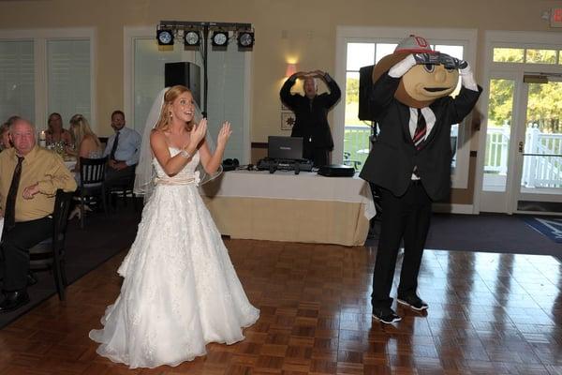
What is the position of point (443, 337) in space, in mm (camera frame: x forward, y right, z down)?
(3523, 1025, 943)

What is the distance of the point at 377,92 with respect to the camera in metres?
3.51

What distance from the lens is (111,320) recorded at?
10.8 feet

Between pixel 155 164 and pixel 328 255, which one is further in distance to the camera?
pixel 328 255

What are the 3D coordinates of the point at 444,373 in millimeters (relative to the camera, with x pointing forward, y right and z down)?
(3041, 890, 1012)

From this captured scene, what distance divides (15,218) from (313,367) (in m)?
2.24

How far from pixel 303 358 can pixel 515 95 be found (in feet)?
20.8

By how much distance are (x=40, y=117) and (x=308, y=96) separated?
443 cm

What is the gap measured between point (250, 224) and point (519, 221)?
406cm

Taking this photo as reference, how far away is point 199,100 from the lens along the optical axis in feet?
24.4

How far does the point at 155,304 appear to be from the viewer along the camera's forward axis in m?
3.01

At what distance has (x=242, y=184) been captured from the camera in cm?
573

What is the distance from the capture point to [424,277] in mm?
4805

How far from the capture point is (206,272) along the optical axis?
10.6 feet

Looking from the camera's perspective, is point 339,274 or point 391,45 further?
point 391,45

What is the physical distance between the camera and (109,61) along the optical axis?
859 centimetres

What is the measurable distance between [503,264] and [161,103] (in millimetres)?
3610

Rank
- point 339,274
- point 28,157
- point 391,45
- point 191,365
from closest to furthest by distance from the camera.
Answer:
point 191,365, point 28,157, point 339,274, point 391,45

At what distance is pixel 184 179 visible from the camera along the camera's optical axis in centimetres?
324

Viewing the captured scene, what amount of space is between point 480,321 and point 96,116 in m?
6.78

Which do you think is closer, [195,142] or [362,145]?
[195,142]

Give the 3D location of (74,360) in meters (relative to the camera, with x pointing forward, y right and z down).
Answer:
(3.07, -1.14, 0.95)

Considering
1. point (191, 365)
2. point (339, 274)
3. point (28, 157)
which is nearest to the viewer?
point (191, 365)
